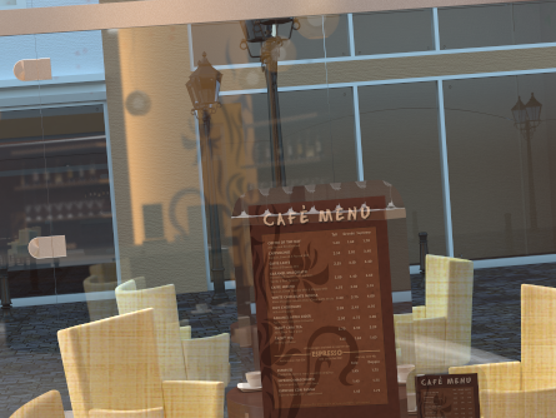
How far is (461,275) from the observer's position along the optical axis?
6.53m

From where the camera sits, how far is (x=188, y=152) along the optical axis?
6311mm

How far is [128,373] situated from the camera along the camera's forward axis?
16.6ft

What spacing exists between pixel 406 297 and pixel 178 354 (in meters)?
4.79

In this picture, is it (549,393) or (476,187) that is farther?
(476,187)

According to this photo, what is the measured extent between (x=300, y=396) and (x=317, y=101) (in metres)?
4.84

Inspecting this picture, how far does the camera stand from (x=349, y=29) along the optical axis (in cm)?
644

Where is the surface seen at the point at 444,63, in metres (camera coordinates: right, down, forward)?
(0.96, -0.84, 6.51)

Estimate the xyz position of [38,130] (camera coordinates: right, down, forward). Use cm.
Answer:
(-135, -44, 619)

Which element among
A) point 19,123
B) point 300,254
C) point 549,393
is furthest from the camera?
point 19,123

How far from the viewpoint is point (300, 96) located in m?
6.40

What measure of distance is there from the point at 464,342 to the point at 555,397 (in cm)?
221

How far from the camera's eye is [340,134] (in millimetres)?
6433

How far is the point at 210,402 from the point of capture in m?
4.98

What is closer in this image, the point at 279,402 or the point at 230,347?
the point at 279,402

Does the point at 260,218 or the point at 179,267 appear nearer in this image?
the point at 260,218

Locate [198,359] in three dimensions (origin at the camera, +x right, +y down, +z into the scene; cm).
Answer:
(-46, 87, 632)

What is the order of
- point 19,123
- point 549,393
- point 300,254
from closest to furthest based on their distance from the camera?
point 300,254, point 549,393, point 19,123

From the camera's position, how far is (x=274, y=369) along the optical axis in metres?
1.66

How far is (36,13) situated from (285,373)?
491 cm

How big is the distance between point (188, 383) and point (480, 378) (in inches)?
92.3

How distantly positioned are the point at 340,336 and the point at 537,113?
5198 mm

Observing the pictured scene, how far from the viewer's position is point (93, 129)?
6.24 metres
